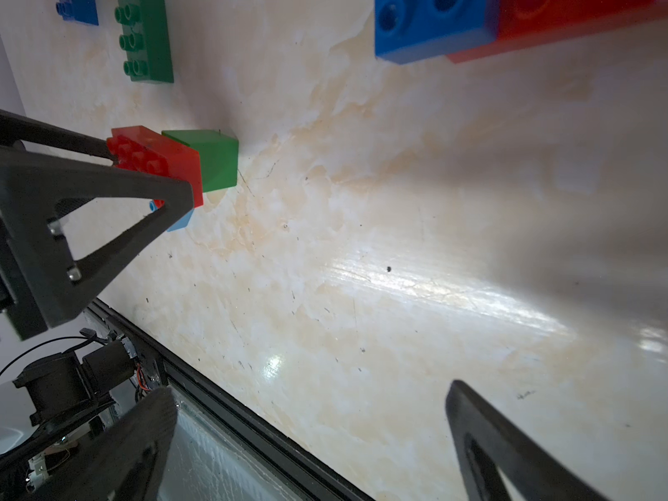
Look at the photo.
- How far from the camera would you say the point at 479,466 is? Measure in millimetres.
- About 87 mm from the camera.
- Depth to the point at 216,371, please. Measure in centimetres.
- The camera is 31.3 cm from the point at 216,371.
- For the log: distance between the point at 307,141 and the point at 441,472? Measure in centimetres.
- I get 20.3 cm.
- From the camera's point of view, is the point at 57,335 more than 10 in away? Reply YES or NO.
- YES
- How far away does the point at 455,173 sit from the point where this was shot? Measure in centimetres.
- Roughly 12.8 cm.
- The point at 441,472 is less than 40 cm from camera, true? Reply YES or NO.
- YES
